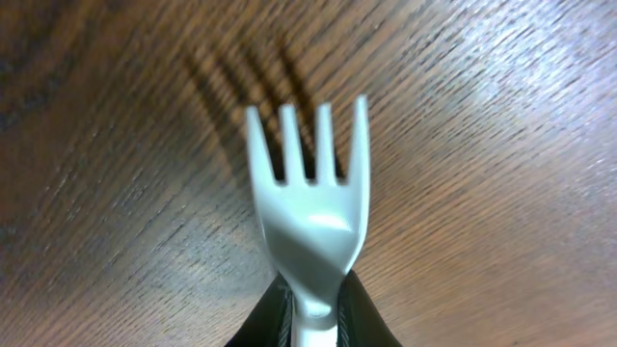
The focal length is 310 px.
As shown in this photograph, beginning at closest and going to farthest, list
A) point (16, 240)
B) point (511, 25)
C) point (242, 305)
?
1. point (511, 25)
2. point (16, 240)
3. point (242, 305)

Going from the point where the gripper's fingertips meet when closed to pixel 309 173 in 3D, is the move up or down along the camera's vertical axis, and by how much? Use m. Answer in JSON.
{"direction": "up", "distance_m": 0.034}

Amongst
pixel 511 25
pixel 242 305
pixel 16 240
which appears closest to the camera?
pixel 511 25

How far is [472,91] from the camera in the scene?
6.0cm

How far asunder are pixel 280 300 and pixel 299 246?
13 millimetres

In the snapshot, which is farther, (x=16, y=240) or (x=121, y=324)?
(x=121, y=324)

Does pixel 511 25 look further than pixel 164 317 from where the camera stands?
No

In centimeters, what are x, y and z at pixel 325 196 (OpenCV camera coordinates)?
(0.4, 0.5, 7.1)

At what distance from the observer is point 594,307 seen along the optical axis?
132mm

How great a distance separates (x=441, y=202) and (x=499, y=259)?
40mm

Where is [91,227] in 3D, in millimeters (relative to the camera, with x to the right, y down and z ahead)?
(-51, 13, 74)

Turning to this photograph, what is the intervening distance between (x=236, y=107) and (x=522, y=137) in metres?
0.062

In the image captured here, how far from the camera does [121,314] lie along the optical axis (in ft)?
0.326

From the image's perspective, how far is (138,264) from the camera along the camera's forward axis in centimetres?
8.4

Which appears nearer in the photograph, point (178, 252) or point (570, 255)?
point (178, 252)

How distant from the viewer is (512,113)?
6.4 cm

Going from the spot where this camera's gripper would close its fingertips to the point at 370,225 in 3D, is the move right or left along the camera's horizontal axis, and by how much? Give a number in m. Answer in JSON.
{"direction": "right", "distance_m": 0.017}

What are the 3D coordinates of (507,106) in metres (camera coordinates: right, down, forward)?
(0.041, -0.013, 0.063)

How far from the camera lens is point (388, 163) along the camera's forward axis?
0.229 ft

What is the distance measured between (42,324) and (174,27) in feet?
0.354

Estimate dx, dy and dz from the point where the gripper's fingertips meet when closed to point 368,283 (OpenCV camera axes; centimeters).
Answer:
(2.1, 0.1, 0.7)

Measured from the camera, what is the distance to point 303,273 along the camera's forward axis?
0.081 meters

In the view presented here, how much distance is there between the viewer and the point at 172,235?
7.8 centimetres

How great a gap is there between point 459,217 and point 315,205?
0.135 ft

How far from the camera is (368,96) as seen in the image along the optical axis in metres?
0.059

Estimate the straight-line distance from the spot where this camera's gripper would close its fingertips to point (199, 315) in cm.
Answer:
3.9

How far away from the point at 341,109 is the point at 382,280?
0.065m
